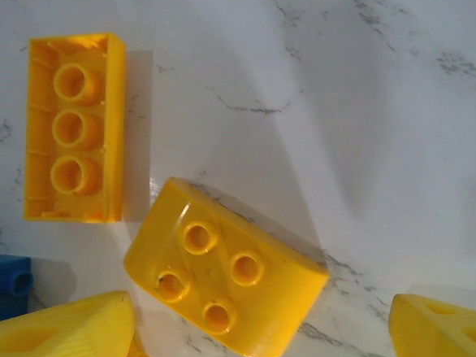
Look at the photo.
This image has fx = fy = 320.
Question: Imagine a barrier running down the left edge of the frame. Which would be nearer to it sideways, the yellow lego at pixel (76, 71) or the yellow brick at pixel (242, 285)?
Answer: the yellow lego

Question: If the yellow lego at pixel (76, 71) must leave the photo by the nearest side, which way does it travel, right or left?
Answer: left

